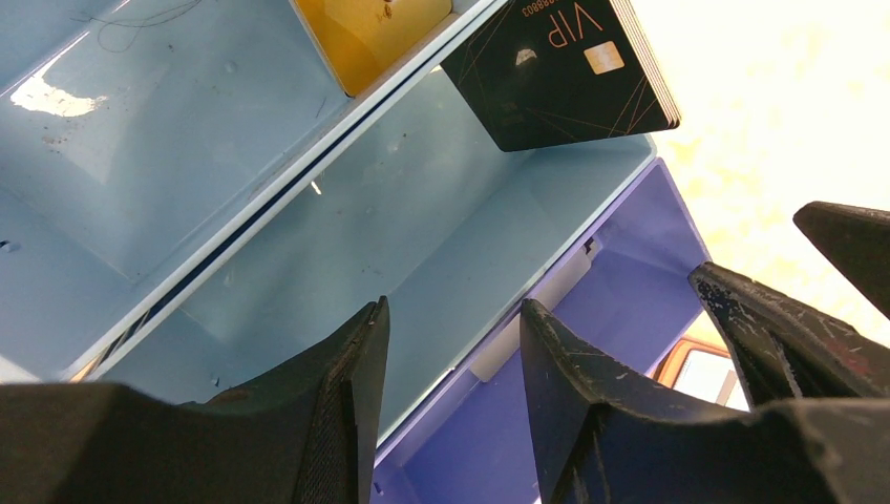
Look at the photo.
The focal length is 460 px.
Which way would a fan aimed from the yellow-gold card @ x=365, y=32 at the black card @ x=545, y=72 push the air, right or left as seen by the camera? right
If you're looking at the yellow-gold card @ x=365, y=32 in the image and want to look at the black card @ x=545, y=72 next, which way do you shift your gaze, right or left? right
